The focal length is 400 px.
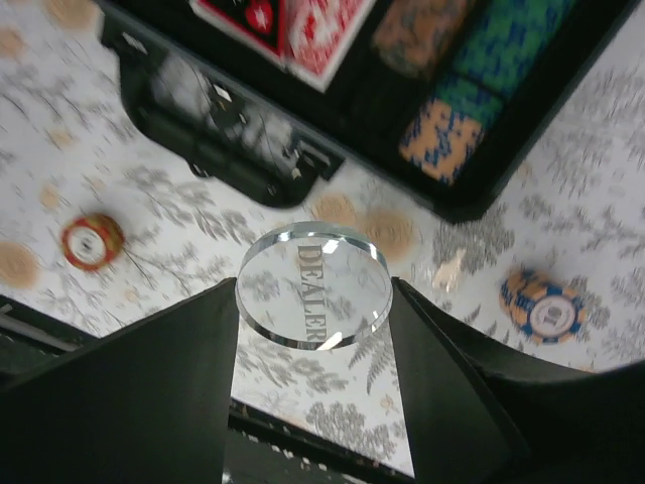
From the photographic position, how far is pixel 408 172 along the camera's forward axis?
224 mm

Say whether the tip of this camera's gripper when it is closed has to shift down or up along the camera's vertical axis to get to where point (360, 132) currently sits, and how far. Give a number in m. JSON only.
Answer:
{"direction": "up", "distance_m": 0.081}

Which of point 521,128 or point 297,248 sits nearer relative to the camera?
point 297,248

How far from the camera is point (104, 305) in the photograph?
314 mm

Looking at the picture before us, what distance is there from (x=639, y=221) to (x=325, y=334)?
0.251 meters

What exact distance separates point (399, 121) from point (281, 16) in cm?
8.9

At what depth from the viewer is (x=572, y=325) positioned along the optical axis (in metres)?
0.254

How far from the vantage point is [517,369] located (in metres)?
0.067

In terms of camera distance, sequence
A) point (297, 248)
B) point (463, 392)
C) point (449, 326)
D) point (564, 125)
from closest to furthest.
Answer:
point (463, 392)
point (449, 326)
point (297, 248)
point (564, 125)

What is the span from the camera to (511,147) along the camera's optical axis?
216 millimetres

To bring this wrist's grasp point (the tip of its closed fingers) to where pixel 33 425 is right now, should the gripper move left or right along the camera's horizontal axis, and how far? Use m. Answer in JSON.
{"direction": "left", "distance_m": 0.030}

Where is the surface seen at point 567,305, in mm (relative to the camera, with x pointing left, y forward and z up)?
(-158, 250, -39)

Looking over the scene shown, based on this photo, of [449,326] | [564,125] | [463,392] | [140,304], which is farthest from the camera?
[140,304]

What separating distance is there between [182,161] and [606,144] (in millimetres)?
285

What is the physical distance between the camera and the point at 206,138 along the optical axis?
0.252 metres

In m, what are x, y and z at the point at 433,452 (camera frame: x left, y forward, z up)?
(-0.026, 0.091, -0.048)

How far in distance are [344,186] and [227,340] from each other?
0.580 feet

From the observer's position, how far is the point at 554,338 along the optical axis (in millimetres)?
257

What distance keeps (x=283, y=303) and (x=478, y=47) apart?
172 mm

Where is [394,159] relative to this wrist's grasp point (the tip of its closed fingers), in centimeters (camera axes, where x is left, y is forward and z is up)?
(-4.4, 7.5, 6.5)

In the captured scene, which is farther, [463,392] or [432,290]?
[432,290]

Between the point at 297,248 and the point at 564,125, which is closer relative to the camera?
the point at 297,248

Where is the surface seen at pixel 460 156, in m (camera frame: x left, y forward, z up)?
(-0.078, 0.220, 0.048)

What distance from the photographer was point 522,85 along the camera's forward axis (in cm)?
21.3

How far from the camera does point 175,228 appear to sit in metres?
0.292

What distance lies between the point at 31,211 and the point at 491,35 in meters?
0.334

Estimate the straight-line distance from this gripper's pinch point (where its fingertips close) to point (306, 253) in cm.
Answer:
2.2
